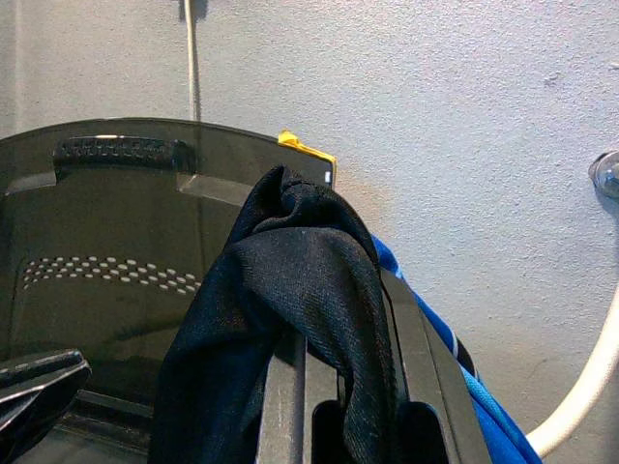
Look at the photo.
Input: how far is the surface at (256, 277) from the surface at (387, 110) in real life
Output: approx. 0.438 m
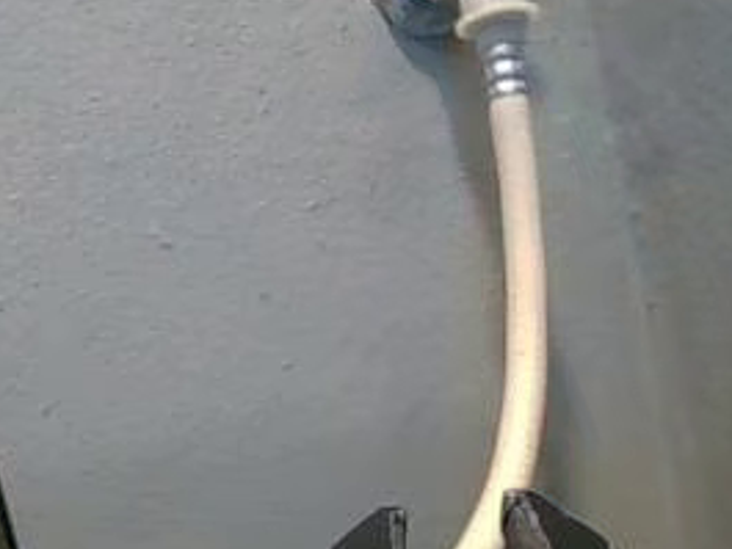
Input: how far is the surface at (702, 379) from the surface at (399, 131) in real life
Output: approx. 0.220 m
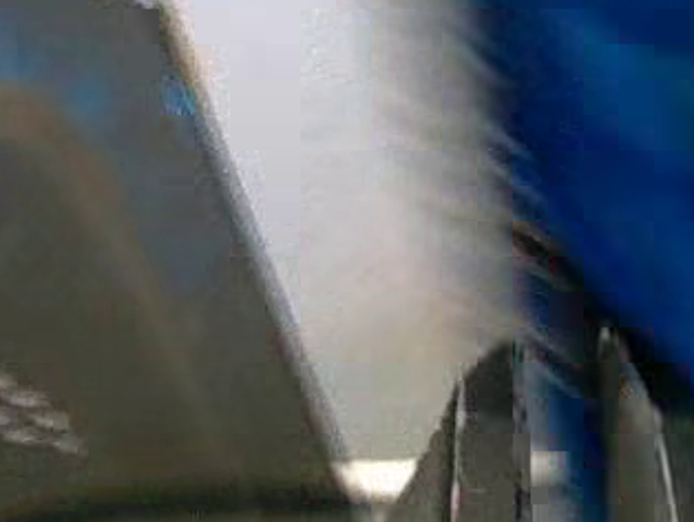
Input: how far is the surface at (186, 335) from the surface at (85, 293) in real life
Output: approx. 0.039 m
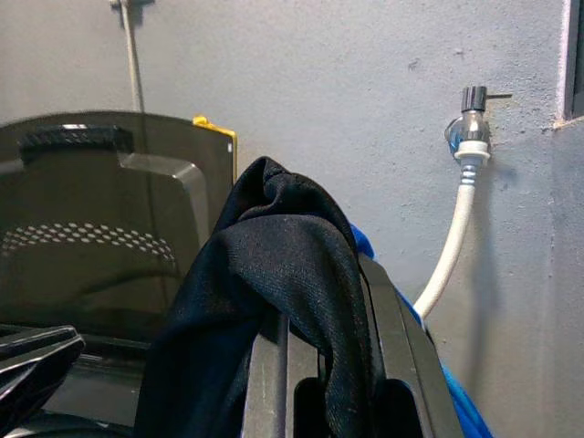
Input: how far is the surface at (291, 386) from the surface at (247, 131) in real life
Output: approx. 0.550 m
